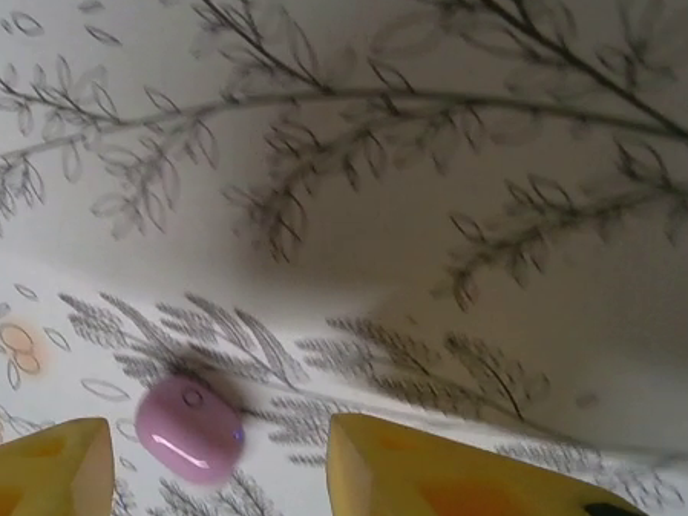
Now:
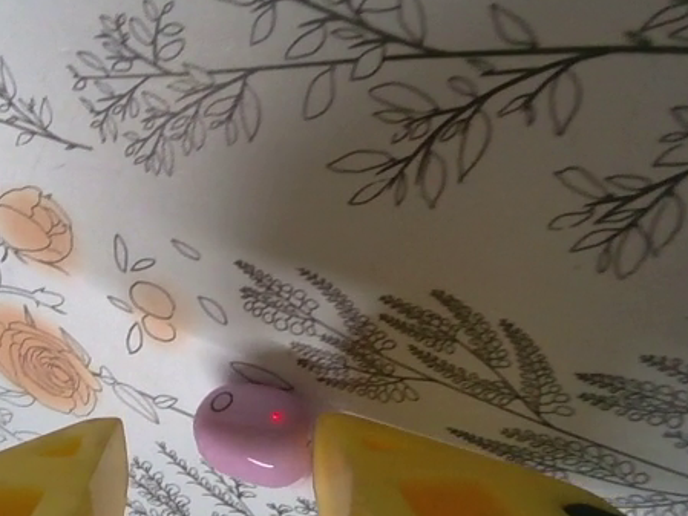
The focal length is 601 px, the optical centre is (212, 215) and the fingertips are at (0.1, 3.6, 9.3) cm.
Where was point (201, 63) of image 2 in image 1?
out of view
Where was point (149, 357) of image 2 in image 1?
[27, 389]
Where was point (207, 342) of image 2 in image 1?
[61, 367]
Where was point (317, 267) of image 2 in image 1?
[110, 289]
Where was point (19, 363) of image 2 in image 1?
out of view
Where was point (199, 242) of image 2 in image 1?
[32, 284]
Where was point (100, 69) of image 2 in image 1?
out of view
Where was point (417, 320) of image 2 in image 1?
[185, 320]
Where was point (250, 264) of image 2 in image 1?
[68, 295]
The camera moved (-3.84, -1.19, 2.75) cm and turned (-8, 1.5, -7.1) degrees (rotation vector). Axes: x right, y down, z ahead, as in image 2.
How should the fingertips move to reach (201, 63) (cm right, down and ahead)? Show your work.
Same point in image 1: out of view, so can't triangulate
Estimated depth ≈ 7.9 cm
Right of the camera = (x - centre x) × depth / focal length = (201 - 212) × 7.9 / 601 = -0.1 cm
Down from the camera = (y - centre y) × depth / focal length = (63 - 215) × 7.9 / 601 = -2.0 cm
Offset = (right, down, depth) - fingertips = (-0.1, -2.0, 7.9) - (0.1, 3.6, 9.3) = (-0.2, -5.6, -1.4) cm
Between the fingers? no
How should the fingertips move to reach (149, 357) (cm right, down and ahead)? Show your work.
Same point in image 1: (27, 389)
Lens distortion: small
Corrected for the turn = (27, 389) rotated by (8, -1.5, 7.1) degrees = (0, 278)
Parallax in x = 0 - 149 = -149 px
Pixels from centre = 0 - 212 = -212 px
Depth = (focal length × move right - pixels from centre × move ahead) / parallax = (601 × (-3.84) - (-212) × 2.75) / (-149) = (-2307.84 - (-583)) / (-149) = -1724.84 / (-149) = 11.6 cm
Right of the camera = (x - centre x) × depth / focal length = (149 - 212) × 11.6 / 601 = -1.2 cm
Down from the camera = (y - centre y) × depth / focal length = (357 - 215) × 11.6 / 601 = 2.7 cm
Offset = (right, down, depth) - fingertips = (-1.2, 2.7, 11.6) - (0.1, 3.6, 9.3) = (-1.3, -0.9, 2.3) cm
Between the fingers? no
